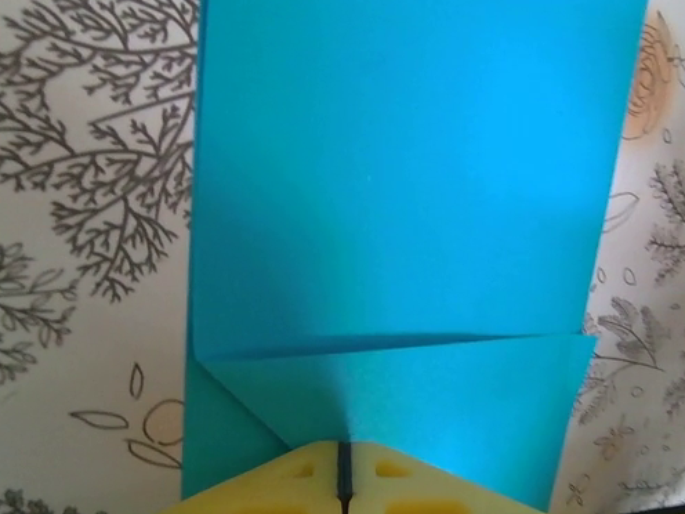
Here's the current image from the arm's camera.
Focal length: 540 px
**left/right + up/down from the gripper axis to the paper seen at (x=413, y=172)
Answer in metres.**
0.01 metres to the right, 0.05 metres up

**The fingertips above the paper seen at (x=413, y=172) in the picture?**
no

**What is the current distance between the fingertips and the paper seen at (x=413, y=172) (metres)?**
around 0.05 metres

